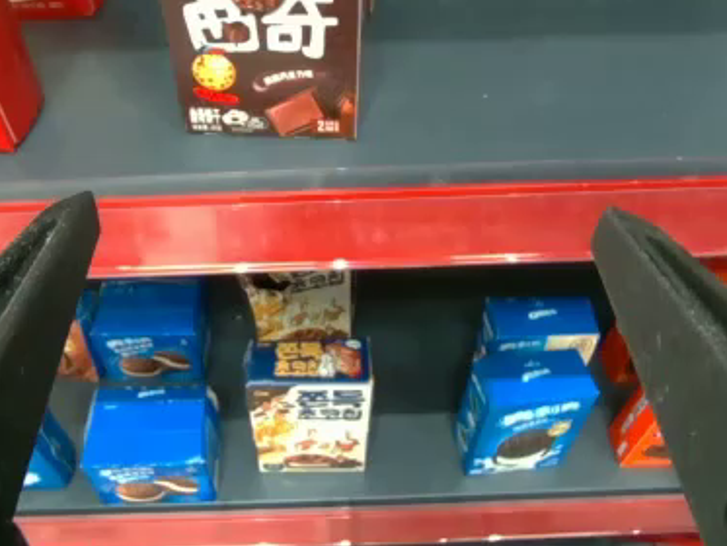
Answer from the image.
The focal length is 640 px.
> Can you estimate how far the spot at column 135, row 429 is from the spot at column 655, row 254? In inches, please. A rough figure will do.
Around 20 in.
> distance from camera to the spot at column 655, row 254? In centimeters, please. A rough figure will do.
Around 11 cm.
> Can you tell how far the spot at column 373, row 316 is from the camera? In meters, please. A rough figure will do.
Around 0.74 m.
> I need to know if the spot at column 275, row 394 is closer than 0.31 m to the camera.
No.
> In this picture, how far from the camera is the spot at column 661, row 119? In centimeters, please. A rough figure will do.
Around 35 cm.
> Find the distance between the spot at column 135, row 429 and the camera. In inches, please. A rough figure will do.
Around 21 in.
